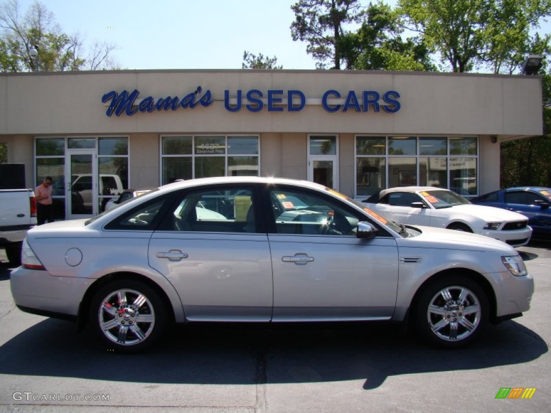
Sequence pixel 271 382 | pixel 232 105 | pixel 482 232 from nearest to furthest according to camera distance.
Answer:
pixel 271 382
pixel 482 232
pixel 232 105

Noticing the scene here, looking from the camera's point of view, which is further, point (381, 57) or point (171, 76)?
point (381, 57)

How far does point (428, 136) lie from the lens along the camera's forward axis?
16.0 meters

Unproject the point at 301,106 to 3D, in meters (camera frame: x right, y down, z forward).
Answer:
(0.80, -3.16, 14.45)

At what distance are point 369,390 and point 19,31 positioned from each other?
138 feet

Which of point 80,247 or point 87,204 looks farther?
point 87,204

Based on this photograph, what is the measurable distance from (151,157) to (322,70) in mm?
6312

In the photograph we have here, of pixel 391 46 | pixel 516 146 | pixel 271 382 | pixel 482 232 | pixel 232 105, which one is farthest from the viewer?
pixel 391 46

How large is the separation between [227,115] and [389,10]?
23303 mm

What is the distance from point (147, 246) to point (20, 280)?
123 cm

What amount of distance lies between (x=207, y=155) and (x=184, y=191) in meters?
11.2

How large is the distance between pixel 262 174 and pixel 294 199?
10994 mm

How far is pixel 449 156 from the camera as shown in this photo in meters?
16.1

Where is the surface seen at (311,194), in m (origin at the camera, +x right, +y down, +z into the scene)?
(0.35, -0.12, 4.47)

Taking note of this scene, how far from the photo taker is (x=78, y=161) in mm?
15594

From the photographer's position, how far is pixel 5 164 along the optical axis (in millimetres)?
9969

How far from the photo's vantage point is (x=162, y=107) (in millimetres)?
14367

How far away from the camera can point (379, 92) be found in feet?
48.8

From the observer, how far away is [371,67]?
31.4 metres

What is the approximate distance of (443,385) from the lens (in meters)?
3.64

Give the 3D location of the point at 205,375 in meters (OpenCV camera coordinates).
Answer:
(-0.59, 1.43, 3.89)

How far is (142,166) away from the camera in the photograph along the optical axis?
15.4 meters
